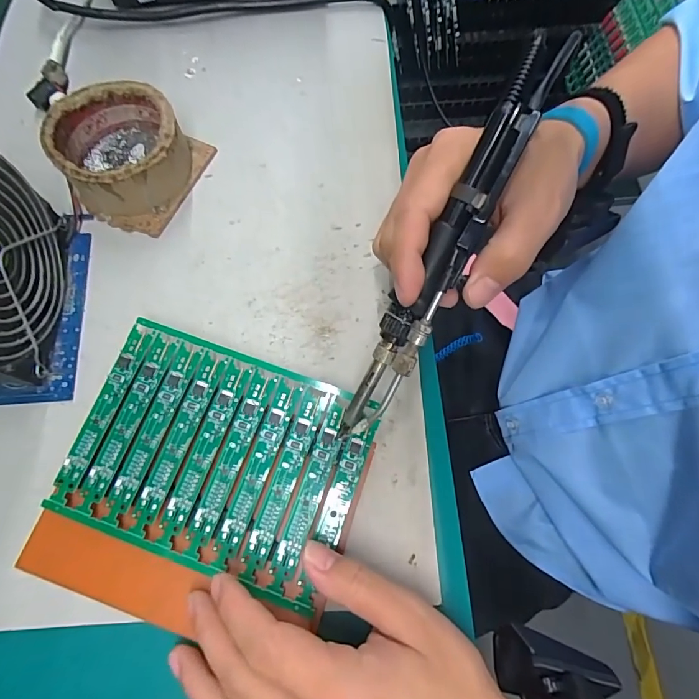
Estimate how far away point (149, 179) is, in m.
0.279
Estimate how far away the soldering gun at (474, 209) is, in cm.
21.4
